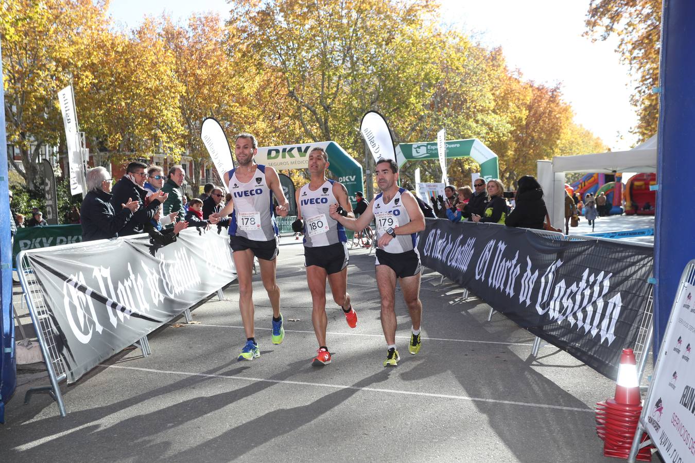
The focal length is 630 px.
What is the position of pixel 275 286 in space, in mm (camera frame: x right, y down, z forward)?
(-757, 583, 6586)

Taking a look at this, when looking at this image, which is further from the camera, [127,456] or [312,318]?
[312,318]

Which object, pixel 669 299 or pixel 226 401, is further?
pixel 226 401

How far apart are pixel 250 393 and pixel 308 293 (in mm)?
5853

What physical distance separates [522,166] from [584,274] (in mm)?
54222

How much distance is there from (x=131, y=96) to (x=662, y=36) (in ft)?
102

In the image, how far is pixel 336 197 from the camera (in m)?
6.16

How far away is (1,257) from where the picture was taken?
4.72 meters

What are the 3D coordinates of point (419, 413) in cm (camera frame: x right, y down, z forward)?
(52, 131, 450)

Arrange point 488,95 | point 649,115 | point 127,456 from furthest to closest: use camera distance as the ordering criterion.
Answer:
point 488,95
point 649,115
point 127,456

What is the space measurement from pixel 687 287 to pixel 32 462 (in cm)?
393

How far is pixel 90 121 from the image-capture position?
3125 centimetres

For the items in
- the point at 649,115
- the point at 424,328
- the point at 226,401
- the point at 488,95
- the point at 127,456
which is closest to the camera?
the point at 127,456

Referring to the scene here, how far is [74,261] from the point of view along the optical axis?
17.2 feet

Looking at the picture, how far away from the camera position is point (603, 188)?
50.5 metres

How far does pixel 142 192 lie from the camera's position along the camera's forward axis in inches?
302

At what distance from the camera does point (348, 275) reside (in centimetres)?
1366

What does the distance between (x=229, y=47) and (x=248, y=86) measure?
3.96 metres

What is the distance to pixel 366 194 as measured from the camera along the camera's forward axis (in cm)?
3494

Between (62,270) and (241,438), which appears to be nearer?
(241,438)

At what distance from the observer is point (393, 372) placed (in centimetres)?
568

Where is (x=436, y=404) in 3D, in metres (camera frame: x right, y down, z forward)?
(0.67, 1.30, 4.72)

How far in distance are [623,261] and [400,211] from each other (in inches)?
78.3
